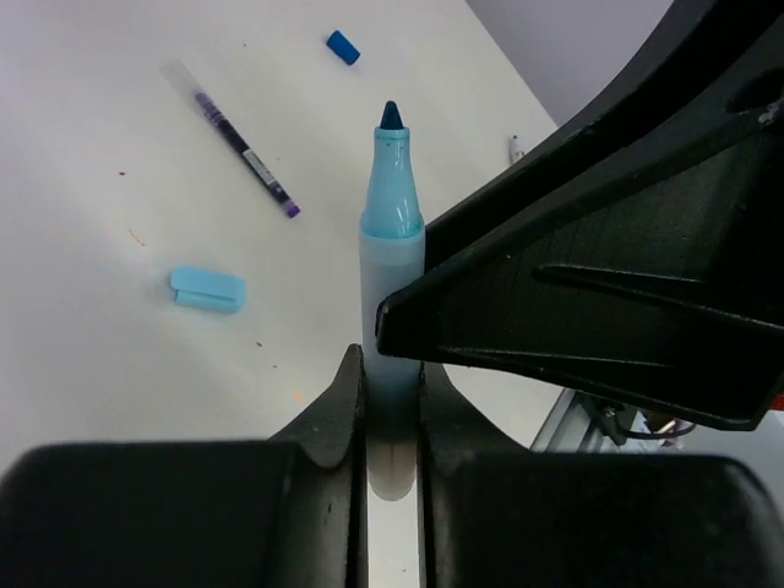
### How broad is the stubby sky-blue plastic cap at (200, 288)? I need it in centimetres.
2.4 cm or so.

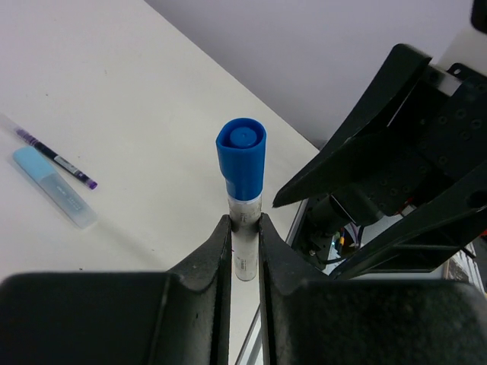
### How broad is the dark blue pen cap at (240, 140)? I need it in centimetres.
1.6 cm or so.

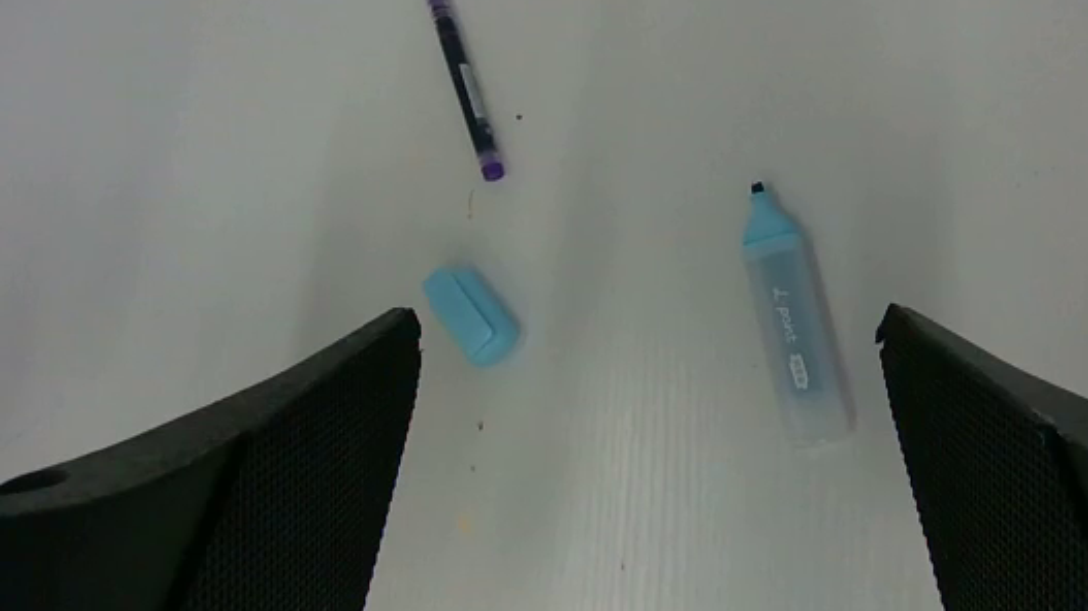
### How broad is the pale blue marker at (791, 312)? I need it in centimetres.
2.6 cm or so.

